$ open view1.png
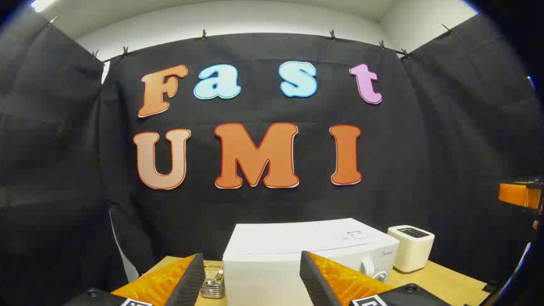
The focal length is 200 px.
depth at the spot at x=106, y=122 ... 84.7 cm
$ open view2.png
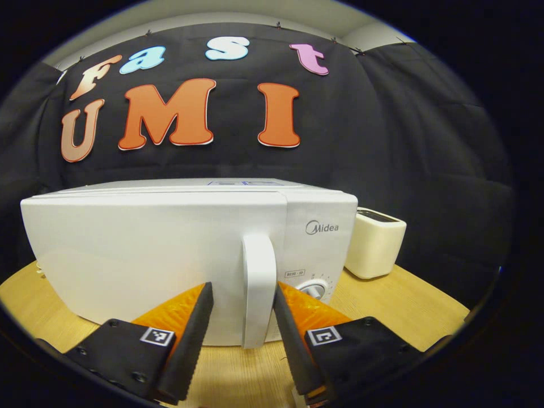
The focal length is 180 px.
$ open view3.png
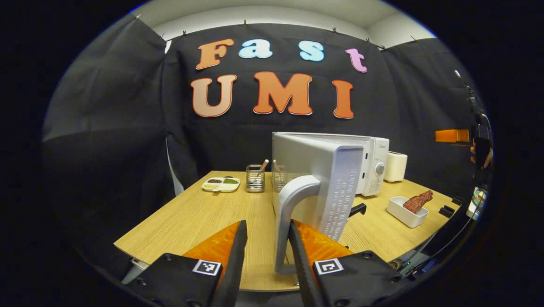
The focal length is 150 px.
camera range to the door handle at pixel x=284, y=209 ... 12.2 cm
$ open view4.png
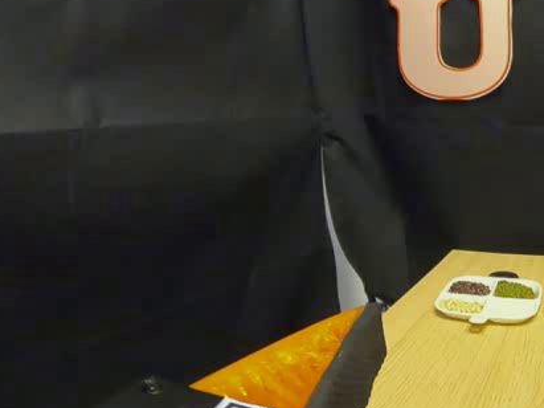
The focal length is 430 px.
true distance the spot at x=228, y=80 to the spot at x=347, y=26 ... 38.1 cm
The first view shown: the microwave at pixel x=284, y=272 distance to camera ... 33.4 cm
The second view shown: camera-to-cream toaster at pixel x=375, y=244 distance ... 32.8 cm
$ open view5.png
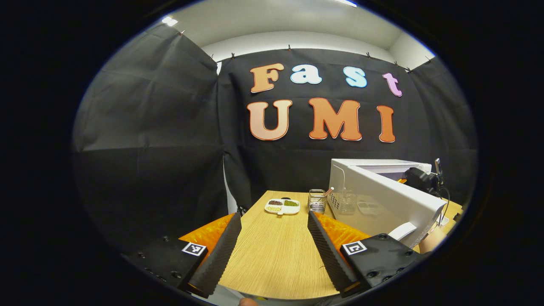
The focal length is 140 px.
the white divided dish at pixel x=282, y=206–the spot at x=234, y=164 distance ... 57.9 cm
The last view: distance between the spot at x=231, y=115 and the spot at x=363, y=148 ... 101.8 cm
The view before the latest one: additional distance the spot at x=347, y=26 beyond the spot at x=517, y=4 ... 31.9 cm
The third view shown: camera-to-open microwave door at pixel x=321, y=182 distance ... 12.4 cm
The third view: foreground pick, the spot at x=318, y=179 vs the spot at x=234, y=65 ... the spot at x=318, y=179
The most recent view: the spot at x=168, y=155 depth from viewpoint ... 54.5 cm
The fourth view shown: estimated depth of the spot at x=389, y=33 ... 93.1 cm
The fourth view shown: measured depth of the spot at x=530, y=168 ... 77.8 cm
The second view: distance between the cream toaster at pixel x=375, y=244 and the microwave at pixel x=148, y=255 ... 38.3 cm
